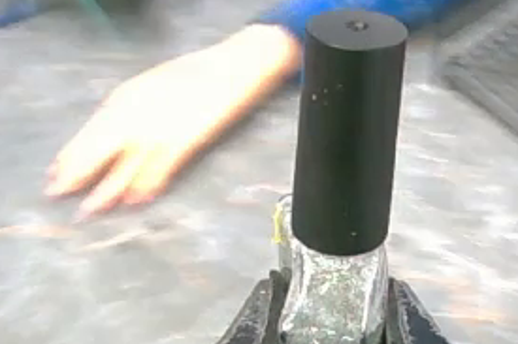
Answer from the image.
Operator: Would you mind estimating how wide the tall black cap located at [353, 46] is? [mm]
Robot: 15 millimetres
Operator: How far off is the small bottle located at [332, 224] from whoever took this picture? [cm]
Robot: 11.3 centimetres
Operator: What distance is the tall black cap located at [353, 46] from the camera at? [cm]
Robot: 9.9 centimetres
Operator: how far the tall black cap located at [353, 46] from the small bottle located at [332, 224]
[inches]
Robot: 1.1 inches
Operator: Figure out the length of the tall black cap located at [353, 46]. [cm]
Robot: 3.7 centimetres
